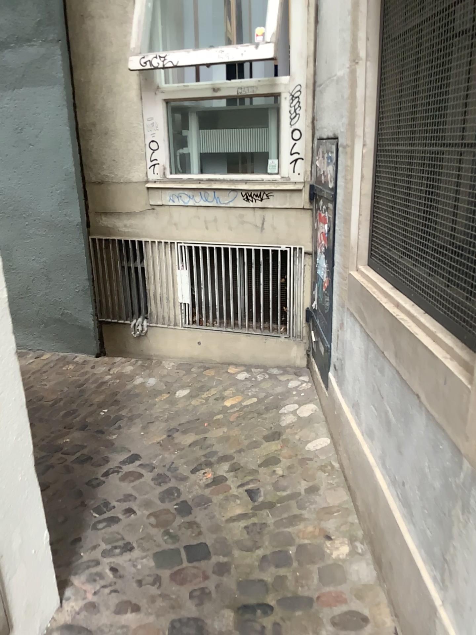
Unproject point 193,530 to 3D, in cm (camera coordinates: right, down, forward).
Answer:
(-17, 88, 210)

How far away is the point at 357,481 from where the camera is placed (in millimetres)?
2094

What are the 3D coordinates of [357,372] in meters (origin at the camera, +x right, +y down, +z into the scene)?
(0.48, 0.25, 2.12)

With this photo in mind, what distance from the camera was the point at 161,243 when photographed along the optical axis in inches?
139

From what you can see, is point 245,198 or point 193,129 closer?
point 245,198

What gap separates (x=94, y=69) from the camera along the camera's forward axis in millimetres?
3312

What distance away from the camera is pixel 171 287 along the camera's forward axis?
3590mm

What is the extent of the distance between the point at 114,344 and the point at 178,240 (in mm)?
1007

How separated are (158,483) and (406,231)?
156 cm

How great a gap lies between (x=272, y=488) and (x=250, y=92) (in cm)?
213

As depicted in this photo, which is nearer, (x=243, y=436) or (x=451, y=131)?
(x=451, y=131)

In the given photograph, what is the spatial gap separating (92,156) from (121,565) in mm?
2584

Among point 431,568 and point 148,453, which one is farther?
point 148,453

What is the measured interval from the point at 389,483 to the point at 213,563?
2.37 ft

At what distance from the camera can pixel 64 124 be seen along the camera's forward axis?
3451mm

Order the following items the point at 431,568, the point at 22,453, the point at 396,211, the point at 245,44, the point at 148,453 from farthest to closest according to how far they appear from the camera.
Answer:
the point at 245,44
the point at 148,453
the point at 396,211
the point at 22,453
the point at 431,568

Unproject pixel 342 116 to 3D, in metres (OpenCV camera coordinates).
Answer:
(0.46, -0.84, 2.29)

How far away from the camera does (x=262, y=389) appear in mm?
3197

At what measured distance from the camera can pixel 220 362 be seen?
359 centimetres

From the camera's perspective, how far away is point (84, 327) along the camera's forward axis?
12.9 feet

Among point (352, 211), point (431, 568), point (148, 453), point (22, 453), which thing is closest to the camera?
point (431, 568)

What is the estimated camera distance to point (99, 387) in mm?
3477

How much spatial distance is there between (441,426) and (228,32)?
308 centimetres
